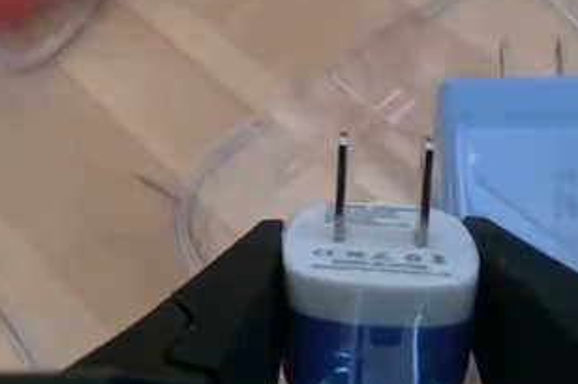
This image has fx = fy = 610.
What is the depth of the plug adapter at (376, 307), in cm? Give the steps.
Actual size ≈ 2.7 cm
Endpoints: (289, 307), (473, 307)
Size in pixels = 473 - 289 = 184 px
Distance = focal length * actual size / size in pixels = 610 * 2.7 / 184 = 9.0 cm
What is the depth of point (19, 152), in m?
0.21
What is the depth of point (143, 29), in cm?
21.8
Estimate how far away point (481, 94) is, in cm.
13.5
